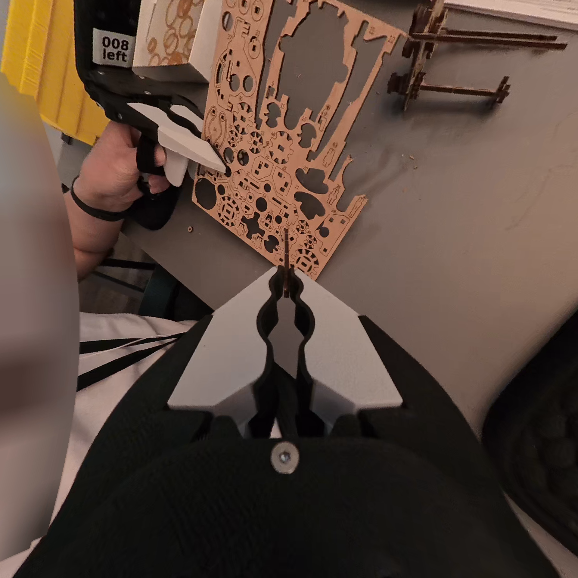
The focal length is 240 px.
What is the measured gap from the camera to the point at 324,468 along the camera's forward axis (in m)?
0.049

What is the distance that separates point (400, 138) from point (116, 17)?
0.270 m

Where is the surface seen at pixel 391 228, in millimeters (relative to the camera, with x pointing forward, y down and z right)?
(205, -51, 87)

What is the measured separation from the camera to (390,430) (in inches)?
2.30

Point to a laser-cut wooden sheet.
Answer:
(340, 103)

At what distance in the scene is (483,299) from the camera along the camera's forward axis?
174 mm

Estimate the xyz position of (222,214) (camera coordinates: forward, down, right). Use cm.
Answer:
(25.0, -7.7, -6.9)

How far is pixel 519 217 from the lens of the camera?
16.5 centimetres

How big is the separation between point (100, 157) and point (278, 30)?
0.240 meters

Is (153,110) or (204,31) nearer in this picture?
(153,110)

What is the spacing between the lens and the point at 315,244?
0.725ft

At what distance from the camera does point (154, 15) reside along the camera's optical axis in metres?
0.377

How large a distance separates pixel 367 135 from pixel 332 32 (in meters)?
0.115

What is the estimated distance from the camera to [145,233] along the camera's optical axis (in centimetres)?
37.9

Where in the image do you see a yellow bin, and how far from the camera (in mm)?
[47,62], 330 mm

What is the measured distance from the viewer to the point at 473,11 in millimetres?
181

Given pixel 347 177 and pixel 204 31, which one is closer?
pixel 347 177

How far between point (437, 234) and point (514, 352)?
0.317 ft

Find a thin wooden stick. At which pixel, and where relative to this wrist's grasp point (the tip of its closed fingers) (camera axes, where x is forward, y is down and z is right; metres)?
[286, 250], offset (0.073, -0.023, -0.001)

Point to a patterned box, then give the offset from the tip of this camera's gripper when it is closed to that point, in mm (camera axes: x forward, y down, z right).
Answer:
(175, 34), offset (197, -354, -162)

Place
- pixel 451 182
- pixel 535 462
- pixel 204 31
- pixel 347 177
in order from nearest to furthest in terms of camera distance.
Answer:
pixel 535 462 < pixel 451 182 < pixel 347 177 < pixel 204 31
